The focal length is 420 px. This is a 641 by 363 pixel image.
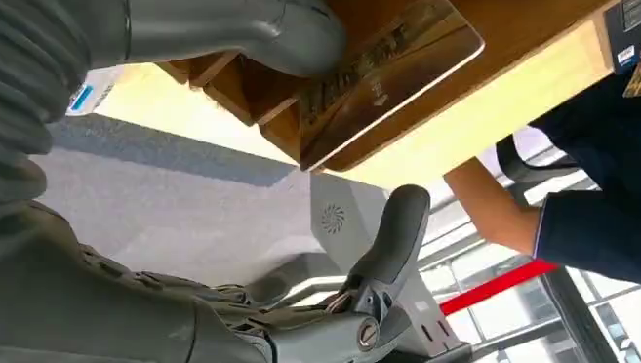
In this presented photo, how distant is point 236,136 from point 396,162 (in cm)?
21.3

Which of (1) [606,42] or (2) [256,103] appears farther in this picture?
(1) [606,42]

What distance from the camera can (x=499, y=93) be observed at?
0.416 meters

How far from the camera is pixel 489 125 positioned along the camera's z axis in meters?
0.486

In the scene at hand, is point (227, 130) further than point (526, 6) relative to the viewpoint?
Yes

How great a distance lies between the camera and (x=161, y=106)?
1.016 ft

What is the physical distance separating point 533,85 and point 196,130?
33.4 cm

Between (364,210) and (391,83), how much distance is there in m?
1.316

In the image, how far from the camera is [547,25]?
11.9 cm

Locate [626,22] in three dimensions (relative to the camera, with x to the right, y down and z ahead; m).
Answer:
(0.259, -0.134, 0.341)

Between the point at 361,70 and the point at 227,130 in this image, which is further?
the point at 227,130

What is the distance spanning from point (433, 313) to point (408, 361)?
206 millimetres

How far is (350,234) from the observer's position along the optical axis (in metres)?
1.382

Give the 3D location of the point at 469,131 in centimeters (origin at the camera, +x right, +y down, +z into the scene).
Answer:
(17.5, -5.9, 48.6)

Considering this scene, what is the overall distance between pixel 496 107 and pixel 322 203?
1087 millimetres

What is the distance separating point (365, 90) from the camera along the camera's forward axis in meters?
0.112

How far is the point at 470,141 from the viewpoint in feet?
1.692

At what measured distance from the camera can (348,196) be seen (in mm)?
1429

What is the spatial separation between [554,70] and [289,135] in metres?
0.361

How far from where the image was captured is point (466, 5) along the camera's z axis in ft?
0.450

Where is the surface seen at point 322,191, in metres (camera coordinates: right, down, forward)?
(0.008, 0.036, 1.517)
